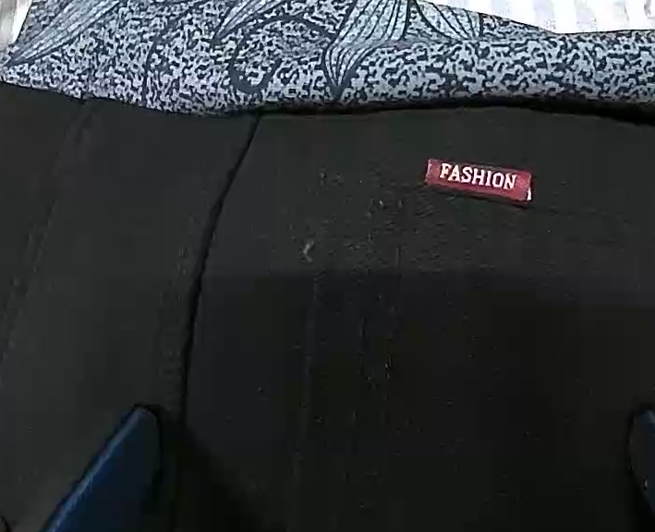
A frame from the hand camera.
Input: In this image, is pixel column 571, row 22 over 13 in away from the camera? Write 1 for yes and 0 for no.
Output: 0
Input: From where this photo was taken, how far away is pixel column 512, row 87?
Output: 4.5 in
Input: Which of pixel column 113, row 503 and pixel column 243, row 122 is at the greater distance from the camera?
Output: Pixel column 243, row 122
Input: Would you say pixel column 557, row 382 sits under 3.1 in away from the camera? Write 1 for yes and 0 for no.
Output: 0
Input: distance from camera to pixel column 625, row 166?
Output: 4.3 in
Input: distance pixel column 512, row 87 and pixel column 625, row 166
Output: 1.2 in
